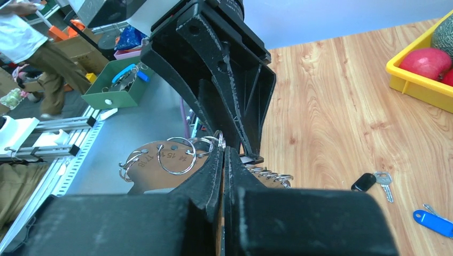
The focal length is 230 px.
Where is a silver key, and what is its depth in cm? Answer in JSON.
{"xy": [384, 181], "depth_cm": 38.9}
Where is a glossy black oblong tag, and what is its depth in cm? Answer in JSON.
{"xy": [365, 181], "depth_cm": 39.4}
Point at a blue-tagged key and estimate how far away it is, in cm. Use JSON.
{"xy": [435, 222], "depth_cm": 33.1}
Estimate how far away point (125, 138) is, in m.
0.66
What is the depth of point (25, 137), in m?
0.78
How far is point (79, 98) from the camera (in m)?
2.62
